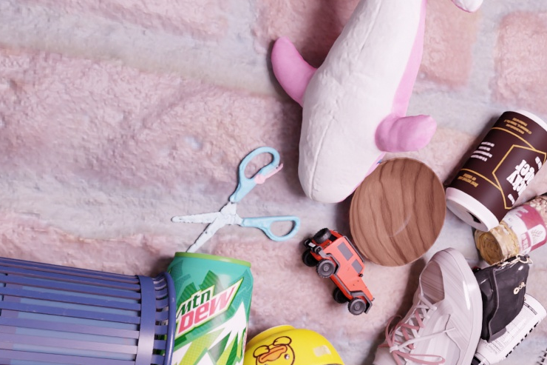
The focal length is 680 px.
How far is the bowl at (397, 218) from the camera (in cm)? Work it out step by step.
Endpoints: (397, 157), (397, 266)
True size ≈ 11.9 cm
Apparent size = 266 - 157 = 109 px
Depth = focal length × true size / apparent size = 680 × 11.9 / 109 = 74.2 cm
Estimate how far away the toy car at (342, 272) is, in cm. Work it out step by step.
Endpoints: (308, 238), (369, 310)
True size ≈ 10.1 cm
Apparent size = √((369 - 308)² + (310 - 238)²) = 94 px
Depth = focal length × true size / apparent size = 680 × 10.1 / 94 = 73.1 cm
